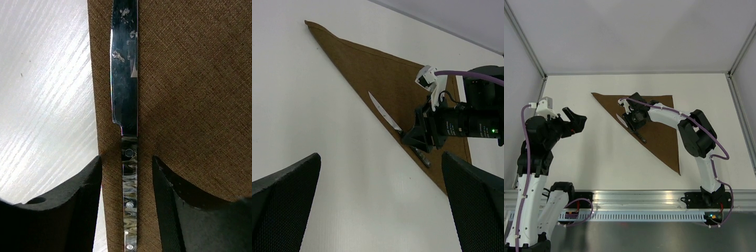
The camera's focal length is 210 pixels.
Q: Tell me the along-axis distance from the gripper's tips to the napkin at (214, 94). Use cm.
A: 2.1 cm
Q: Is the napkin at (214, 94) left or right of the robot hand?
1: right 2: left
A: 1: right
